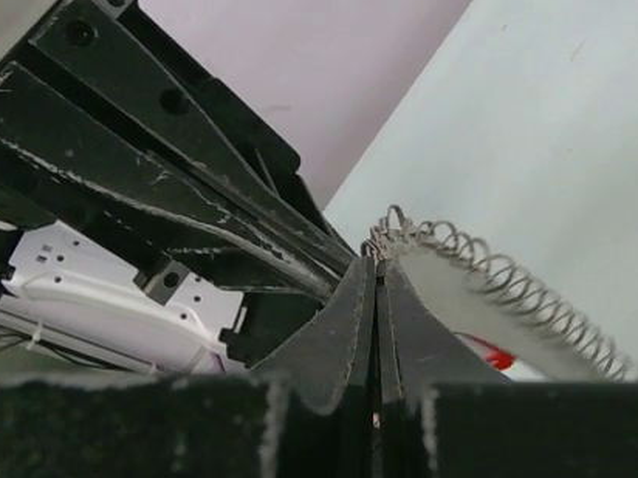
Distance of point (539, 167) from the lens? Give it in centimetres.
55 cm.

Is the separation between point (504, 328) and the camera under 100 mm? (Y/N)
N.

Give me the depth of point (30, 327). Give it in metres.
0.79 m.

